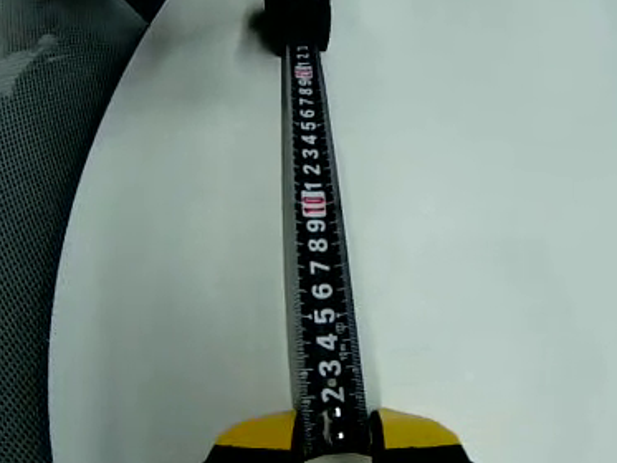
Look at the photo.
Do you know how wide the black tape measure at [325, 348] is, in centimeters? Digits only.
Answer:
2.3
How far does the camera sit from the black tape measure at [325, 348], in centimeters? Digits only.
Answer:
11.9
